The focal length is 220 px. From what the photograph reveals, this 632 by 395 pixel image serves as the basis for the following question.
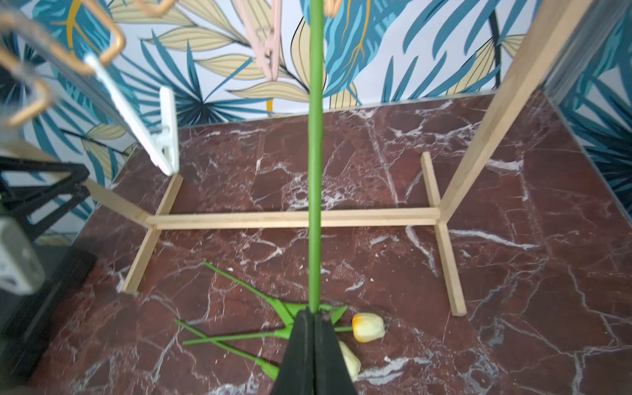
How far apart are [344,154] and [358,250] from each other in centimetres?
21.8

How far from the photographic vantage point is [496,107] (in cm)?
20.2

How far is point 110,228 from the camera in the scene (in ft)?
1.861

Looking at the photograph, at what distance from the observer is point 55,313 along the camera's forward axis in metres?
0.472

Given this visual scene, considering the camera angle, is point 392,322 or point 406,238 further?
point 406,238

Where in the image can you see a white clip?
[164, 130]

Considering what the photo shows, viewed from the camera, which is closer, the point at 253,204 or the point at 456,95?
the point at 253,204

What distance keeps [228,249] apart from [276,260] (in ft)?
0.365

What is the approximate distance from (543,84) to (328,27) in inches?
19.57

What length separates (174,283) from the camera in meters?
0.446

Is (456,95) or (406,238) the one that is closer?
(406,238)

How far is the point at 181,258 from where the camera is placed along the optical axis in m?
0.475

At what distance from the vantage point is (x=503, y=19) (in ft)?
1.445

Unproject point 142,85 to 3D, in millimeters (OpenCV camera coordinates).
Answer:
(-496, -300, 654)

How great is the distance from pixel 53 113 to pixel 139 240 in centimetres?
43.0

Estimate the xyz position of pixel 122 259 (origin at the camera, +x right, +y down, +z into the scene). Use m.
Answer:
(-0.428, 0.138, 0.507)

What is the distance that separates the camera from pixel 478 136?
0.771ft

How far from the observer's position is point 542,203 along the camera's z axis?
1.217 ft
